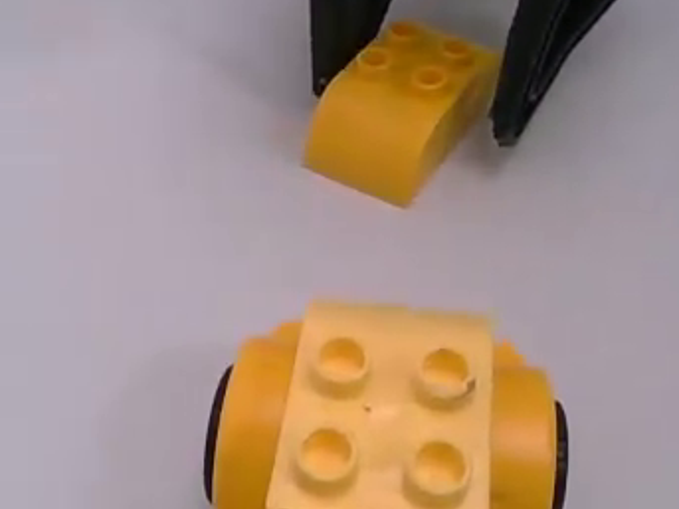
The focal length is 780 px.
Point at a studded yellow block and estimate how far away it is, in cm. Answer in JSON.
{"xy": [390, 117], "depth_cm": 19.6}
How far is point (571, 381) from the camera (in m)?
0.169
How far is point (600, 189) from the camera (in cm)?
20.8
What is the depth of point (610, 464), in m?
0.157
